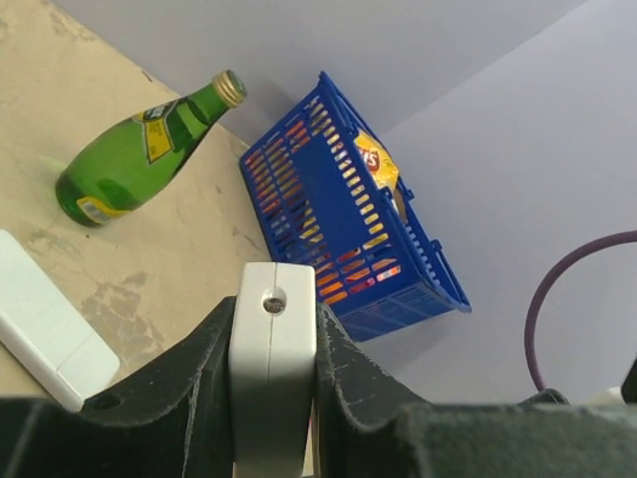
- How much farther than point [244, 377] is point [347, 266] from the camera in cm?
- Around 55.4cm deeper.
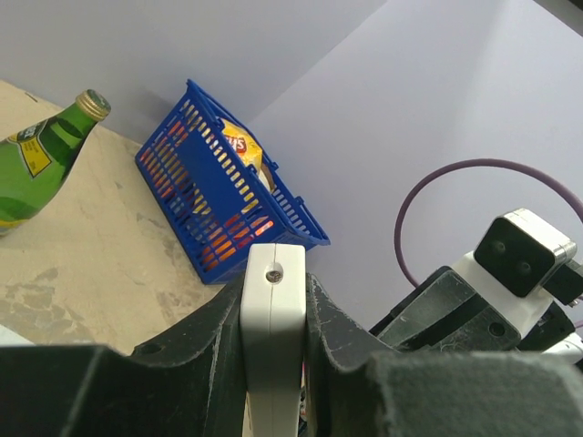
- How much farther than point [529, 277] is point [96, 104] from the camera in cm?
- Around 11.8cm deeper.
